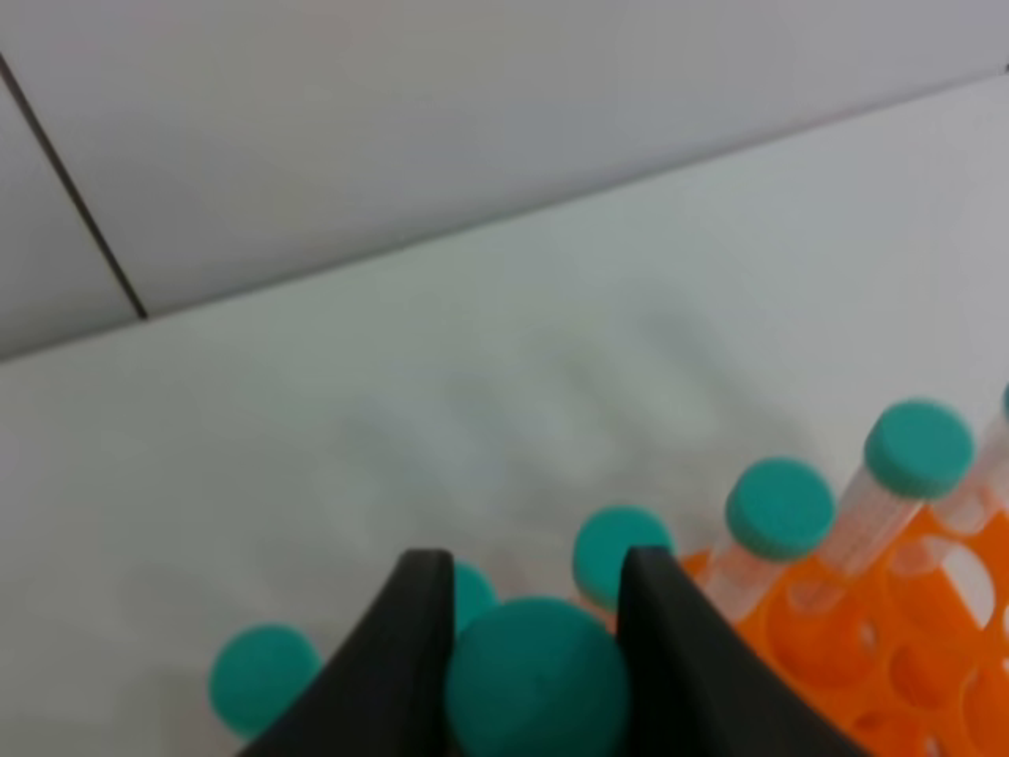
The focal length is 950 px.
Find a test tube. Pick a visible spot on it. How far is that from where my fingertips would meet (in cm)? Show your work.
Where the fingertips would meet: pixel (537, 617), depth ≈ 12.4 cm
Test tube: pixel (779, 505), depth ≈ 19.4 cm
Forward = object depth - fingertip depth = 19.4 - 12.4 = 7.0 cm
Right of the fingertips ≈ 5.1 cm
Down from the fingertips ≈ -0.6 cm
Straight-line distance = √(forward² + right² + down²) = √(7.0² + 5.1² + (-0.6)²) = 8.7 cm
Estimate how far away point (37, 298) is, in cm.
34.9
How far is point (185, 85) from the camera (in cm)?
30.1
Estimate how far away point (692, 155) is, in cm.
41.1
